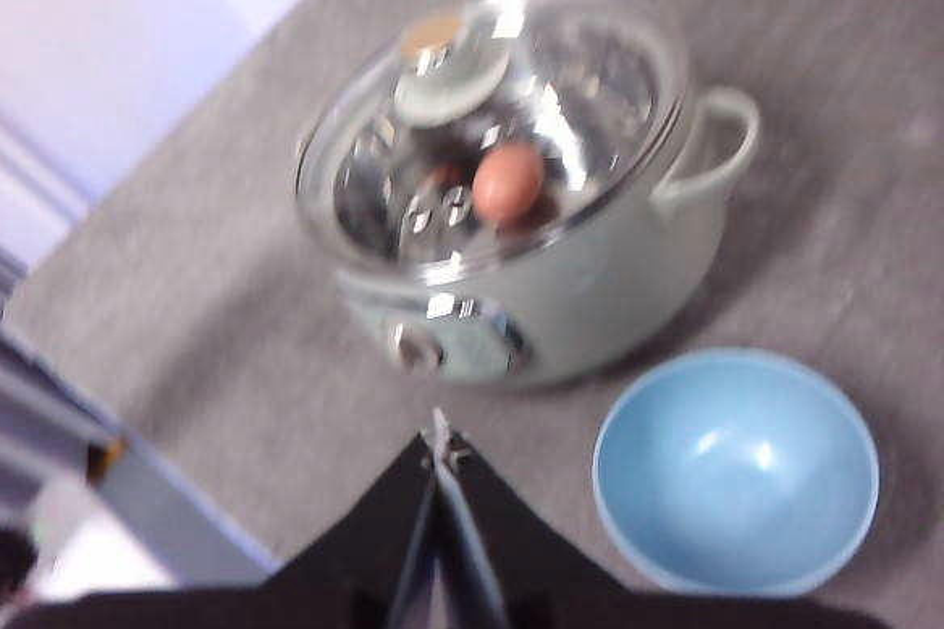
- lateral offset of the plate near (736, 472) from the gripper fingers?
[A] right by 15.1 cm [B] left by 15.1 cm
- A
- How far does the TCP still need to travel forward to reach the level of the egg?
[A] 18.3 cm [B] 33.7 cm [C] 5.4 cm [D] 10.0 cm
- B
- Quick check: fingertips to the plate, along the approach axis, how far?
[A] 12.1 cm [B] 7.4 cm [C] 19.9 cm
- C
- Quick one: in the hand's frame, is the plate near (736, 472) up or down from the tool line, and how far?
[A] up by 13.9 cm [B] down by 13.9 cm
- B
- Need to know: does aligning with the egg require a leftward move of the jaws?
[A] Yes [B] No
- B
